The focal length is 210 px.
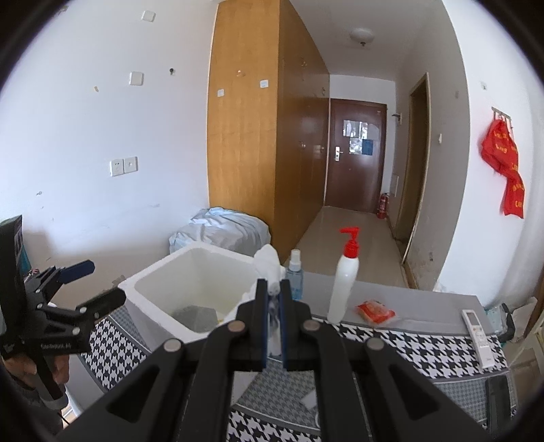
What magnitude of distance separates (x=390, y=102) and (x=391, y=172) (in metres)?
1.301

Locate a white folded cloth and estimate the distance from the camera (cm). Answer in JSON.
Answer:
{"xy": [269, 269], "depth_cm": 12.8}

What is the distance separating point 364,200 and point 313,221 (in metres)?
1.269

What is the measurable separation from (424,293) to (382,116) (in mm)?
3591

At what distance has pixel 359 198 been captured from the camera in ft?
11.698

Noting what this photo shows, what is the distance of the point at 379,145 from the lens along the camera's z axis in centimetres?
308.9

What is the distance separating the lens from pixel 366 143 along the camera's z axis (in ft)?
10.375

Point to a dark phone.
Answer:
(498, 398)

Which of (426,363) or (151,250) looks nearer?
(426,363)

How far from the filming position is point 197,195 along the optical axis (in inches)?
60.86

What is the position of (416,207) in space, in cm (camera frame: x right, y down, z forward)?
(186.2, -31.4, 221.6)

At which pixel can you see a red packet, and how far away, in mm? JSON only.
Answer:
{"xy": [374, 311], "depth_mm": 381}

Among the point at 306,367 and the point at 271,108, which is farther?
the point at 271,108

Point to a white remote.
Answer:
[478,332]

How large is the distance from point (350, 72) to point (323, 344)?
13.265 feet

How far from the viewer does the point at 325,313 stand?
0.414 m

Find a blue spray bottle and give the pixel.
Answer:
(294,277)

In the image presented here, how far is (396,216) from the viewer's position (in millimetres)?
2568

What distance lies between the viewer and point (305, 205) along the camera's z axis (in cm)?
246.5

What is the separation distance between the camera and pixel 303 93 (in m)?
1.676

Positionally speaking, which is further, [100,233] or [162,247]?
[162,247]

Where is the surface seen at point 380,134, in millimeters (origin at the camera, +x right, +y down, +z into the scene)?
(1900, -1696, 3001)
